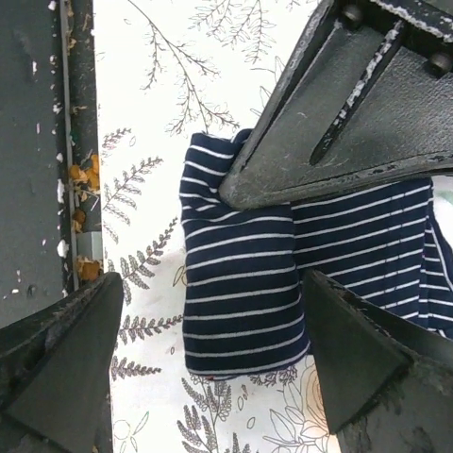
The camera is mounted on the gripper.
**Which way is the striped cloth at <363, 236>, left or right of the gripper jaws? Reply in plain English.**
Right, as far as I can tell.

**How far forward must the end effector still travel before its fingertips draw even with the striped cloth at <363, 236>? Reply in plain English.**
Something like 3 cm.

